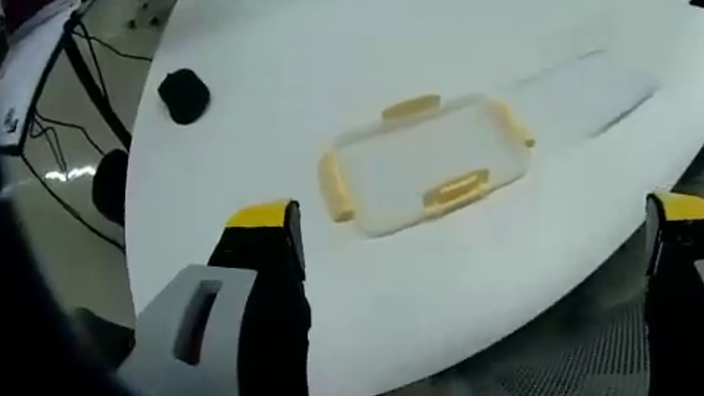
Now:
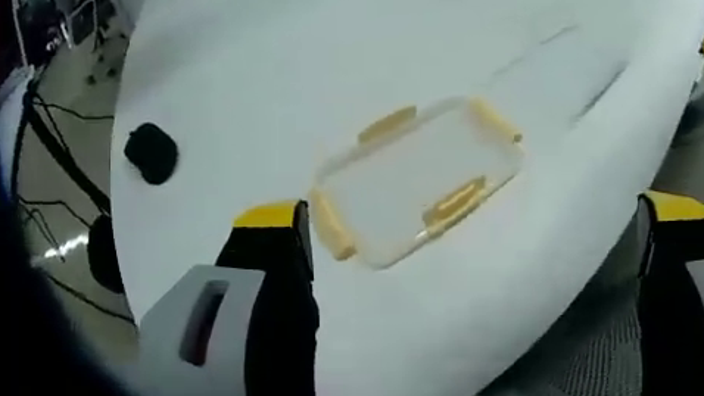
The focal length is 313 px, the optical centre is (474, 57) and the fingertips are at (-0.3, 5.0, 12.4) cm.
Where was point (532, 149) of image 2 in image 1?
[543, 155]
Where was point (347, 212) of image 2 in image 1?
[355, 181]
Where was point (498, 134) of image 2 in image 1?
[511, 136]
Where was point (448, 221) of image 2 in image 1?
[448, 206]
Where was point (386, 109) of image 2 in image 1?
[411, 94]
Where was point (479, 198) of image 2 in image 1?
[482, 190]
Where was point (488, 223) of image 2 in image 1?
[489, 214]
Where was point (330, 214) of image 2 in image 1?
[338, 178]
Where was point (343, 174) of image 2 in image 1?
[359, 146]
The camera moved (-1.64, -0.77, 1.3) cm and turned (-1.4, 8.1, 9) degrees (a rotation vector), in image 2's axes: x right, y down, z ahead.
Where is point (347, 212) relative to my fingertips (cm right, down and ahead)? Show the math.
Same point in image 1: (355, 181)
Lens distortion: too large to triangulate
Estimated depth ~ 22.6 cm
Right of the camera ~ -10.7 cm
Down from the camera ~ 13.1 cm
Offset = (right, down, depth) - fingertips = (-10.7, 13.1, 22.6) - (-0.3, 5.0, 12.4) = (-10.4, 8.1, 10.2) cm
Is that point where the fingertips would close? no
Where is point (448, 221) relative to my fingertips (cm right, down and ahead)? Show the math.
Same point in image 1: (448, 206)
Lens distortion: large, but it has little effect on this depth
With the camera's turn undone = (448, 206) rotated by (1.4, -8.1, -9) degrees = (427, 205)
Disparity in x = 427 - 448 = -21 px
Pixels from centre = 427 - 474 = -47 px
Depth = (focal length * move right - pixels from centre * move ahead) / disparity = (313 * (-1.64) - (-47) * 1.3) / (-21) = (-513.32 - (-61.1)) / (-21) = -452.22 / (-21) = 21.5 cm
Right of the camera ~ -2.0 cm
Down from the camera ~ 12.5 cm
Offset = (right, down, depth) - fingertips = (-2.0, 12.5, 21.5) - (-0.3, 5.0, 12.4) = (-1.7, 7.5, 9.1) cm
Is that point where the fingertips would close? no
